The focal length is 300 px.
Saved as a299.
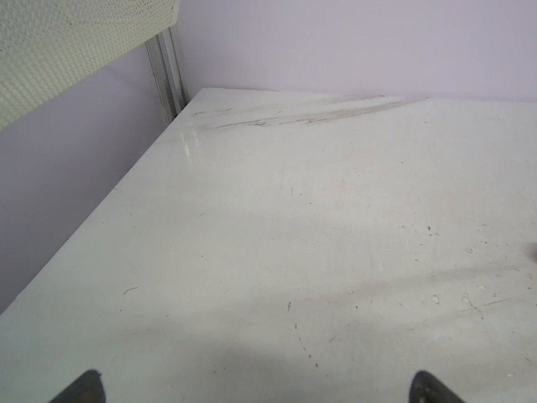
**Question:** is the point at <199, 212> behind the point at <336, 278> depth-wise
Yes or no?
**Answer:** yes

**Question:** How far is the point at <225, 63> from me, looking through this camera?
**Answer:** approximately 43.8 centimetres

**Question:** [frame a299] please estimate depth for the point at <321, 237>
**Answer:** approximately 24.4 centimetres

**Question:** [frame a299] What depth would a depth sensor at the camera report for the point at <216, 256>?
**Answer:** approximately 23.6 centimetres

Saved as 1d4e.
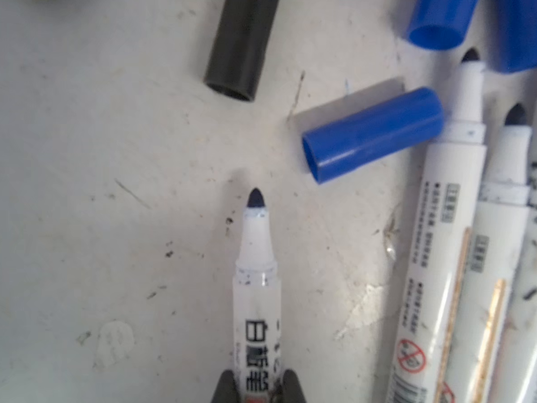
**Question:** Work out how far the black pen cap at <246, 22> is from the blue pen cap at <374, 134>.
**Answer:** approximately 4.0 centimetres

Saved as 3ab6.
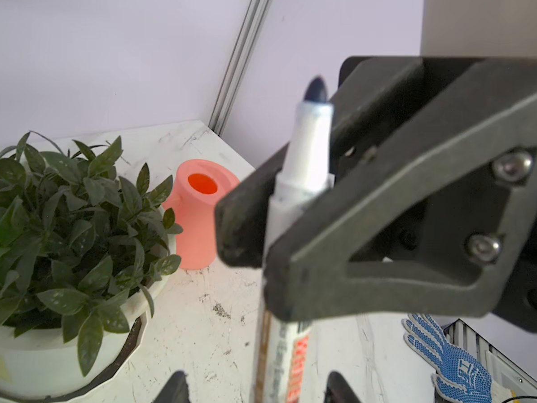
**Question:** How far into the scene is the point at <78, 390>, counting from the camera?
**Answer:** approximately 26.6 centimetres

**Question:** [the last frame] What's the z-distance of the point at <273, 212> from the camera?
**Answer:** approximately 6.2 centimetres

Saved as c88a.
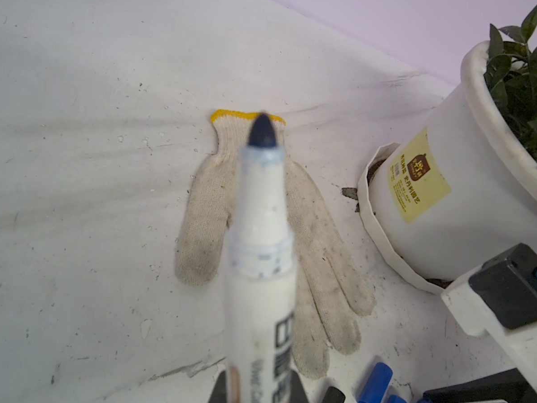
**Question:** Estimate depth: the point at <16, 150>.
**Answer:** approximately 21.2 centimetres

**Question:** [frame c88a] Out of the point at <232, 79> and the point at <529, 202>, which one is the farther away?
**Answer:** the point at <232, 79>

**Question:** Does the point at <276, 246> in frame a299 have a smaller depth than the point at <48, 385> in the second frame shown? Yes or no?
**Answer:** no

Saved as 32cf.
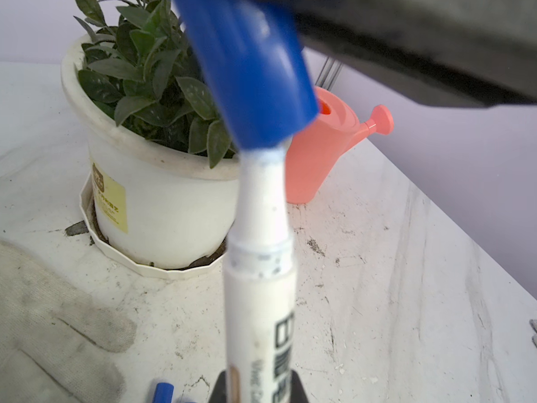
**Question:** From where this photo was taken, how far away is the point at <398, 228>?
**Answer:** approximately 49.0 centimetres

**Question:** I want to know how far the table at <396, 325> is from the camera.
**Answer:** approximately 35.1 centimetres

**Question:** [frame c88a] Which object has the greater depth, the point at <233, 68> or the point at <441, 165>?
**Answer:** the point at <233, 68>

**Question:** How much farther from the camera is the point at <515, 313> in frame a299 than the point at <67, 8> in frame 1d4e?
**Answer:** 10.8 centimetres

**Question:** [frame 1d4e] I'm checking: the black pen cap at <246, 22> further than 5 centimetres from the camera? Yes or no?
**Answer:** yes

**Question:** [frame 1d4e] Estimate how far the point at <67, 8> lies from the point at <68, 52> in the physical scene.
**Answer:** approximately 1.0 centimetres

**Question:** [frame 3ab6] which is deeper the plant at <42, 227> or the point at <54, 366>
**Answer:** the point at <54, 366>

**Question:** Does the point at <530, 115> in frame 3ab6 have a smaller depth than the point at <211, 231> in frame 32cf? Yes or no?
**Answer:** yes

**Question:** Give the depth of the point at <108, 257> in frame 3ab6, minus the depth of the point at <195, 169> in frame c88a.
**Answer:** -7.8 centimetres

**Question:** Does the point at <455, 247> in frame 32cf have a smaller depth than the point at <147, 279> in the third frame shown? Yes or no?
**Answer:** no

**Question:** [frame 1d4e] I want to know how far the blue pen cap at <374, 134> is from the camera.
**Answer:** approximately 7.9 centimetres

